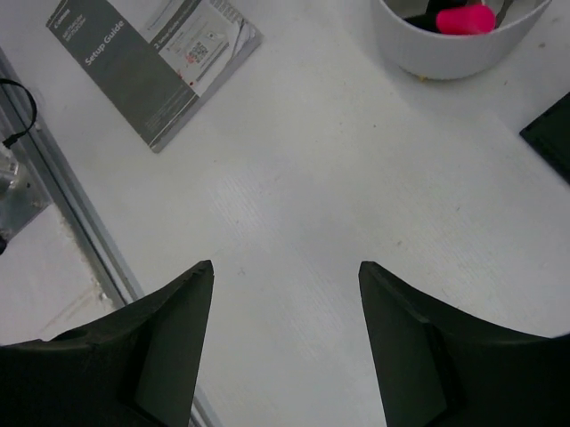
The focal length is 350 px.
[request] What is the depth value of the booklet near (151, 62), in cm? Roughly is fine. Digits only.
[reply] 42
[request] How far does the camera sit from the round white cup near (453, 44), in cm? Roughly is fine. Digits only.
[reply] 27
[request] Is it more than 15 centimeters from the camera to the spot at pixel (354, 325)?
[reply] Yes
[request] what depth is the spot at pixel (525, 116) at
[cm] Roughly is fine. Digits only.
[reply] 33
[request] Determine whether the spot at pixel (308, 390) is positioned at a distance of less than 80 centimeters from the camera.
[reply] Yes
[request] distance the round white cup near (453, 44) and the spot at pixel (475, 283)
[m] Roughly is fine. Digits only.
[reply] 0.21
